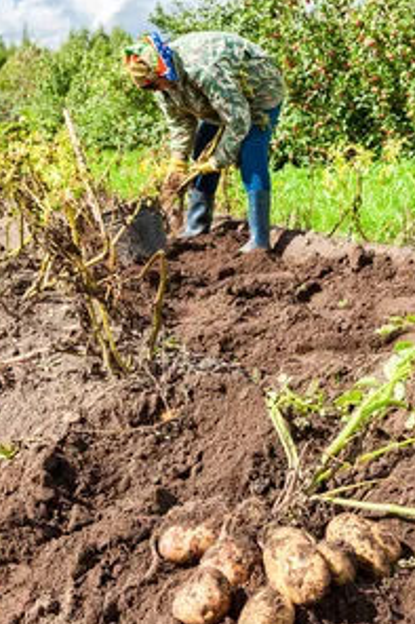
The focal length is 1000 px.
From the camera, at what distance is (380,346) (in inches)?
144

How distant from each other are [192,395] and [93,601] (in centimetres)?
84

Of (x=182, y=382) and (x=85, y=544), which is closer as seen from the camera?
(x=85, y=544)

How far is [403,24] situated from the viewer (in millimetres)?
10386

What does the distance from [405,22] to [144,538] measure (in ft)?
29.5

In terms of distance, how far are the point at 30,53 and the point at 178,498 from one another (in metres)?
20.1

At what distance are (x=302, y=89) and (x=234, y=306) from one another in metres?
6.79

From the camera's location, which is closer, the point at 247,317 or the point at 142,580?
the point at 142,580

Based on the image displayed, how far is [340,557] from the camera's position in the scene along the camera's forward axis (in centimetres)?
211

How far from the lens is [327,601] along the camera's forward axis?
2.10 meters

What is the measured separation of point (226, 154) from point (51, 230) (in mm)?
2239

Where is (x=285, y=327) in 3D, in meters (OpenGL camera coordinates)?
(0.30, -0.06, -3.88)

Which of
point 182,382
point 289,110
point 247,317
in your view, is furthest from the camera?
point 289,110

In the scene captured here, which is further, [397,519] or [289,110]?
[289,110]

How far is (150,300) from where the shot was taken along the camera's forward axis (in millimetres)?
4133

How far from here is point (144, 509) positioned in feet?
8.50

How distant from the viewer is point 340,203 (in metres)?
6.59

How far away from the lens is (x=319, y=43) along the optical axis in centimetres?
1068

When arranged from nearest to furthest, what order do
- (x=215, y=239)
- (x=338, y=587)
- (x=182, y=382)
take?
(x=338, y=587)
(x=182, y=382)
(x=215, y=239)

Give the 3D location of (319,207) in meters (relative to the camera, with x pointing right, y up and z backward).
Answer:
(0.81, 0.76, -7.25)

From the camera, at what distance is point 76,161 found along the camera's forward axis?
3841 millimetres

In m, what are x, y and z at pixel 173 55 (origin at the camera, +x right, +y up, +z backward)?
(-0.19, 1.44, -5.58)

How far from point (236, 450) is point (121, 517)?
372 mm
